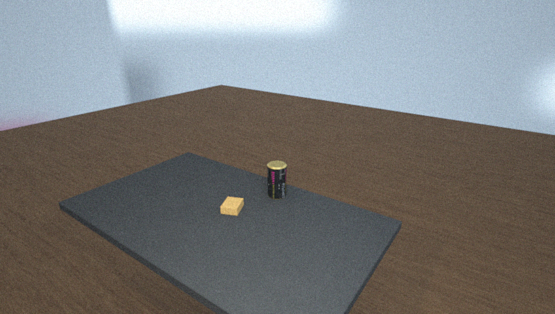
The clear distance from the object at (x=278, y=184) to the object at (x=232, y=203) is 10 cm.
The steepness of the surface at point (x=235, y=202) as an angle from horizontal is 1°.
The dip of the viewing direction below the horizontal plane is 23°.
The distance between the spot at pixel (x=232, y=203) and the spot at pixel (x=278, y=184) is 17 cm.
